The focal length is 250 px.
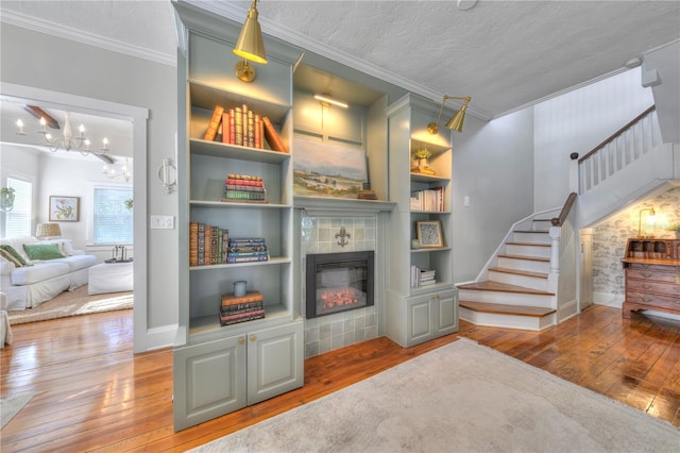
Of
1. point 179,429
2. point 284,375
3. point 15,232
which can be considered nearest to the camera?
point 179,429

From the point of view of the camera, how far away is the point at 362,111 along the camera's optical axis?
113 inches

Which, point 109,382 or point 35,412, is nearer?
point 35,412

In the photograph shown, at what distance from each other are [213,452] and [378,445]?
89cm

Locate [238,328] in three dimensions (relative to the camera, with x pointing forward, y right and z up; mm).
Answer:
(1699, -683, -683)

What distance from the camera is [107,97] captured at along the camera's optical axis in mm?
2240

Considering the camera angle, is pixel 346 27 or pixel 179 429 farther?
pixel 346 27

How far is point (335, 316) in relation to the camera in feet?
8.13

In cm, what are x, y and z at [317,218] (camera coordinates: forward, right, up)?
(238, -22, 8)

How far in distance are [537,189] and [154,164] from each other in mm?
5936

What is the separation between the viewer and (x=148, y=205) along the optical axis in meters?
2.39

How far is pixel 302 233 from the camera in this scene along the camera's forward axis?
232 cm

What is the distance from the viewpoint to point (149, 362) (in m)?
2.22

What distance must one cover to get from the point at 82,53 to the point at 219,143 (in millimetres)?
1754

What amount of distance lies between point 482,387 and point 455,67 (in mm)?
2804

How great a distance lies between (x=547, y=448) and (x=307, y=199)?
216 centimetres

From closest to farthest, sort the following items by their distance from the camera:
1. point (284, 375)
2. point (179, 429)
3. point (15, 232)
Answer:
point (179, 429), point (284, 375), point (15, 232)

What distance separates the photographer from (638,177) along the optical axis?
3158mm

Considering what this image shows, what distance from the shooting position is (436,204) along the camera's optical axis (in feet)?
9.36

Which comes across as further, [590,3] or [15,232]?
[15,232]

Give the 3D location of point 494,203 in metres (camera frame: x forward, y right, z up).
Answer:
(3.98, 2.44, 0.36)

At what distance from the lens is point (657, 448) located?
1376mm

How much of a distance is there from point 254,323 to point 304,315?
64 centimetres
